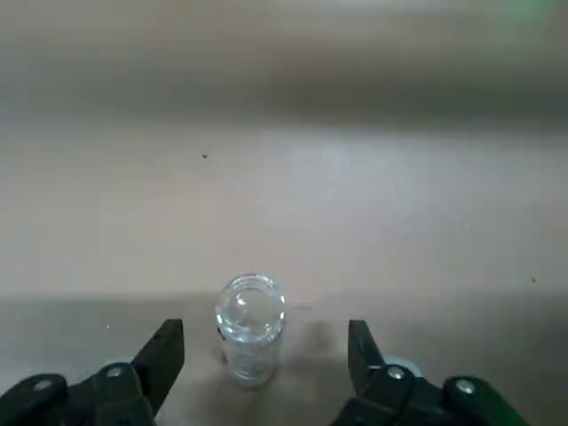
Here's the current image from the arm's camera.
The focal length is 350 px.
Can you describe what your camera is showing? A small clear glass container stands on a pale, smooth surface, with two black gripper fingers reaching in from the bottom corners.
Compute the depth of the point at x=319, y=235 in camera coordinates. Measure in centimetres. 21.9 centimetres
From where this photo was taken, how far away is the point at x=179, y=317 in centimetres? 18.5 centimetres
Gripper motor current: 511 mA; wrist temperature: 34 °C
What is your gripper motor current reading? 511 mA
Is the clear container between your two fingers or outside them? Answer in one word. Between
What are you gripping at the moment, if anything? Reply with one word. Nothing
